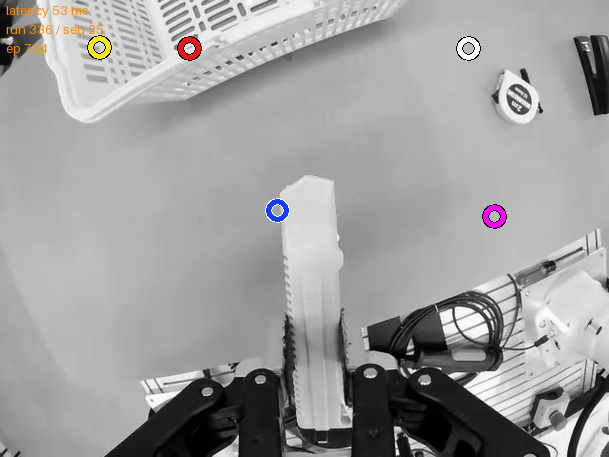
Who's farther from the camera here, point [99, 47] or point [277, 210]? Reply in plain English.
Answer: The farther one is point [277, 210].
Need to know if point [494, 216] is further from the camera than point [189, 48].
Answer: Yes.
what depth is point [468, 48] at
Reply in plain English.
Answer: The camera is 34.9 centimetres from point [468, 48].
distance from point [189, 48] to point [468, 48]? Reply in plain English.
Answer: Roughly 33.8 centimetres in a straight line.
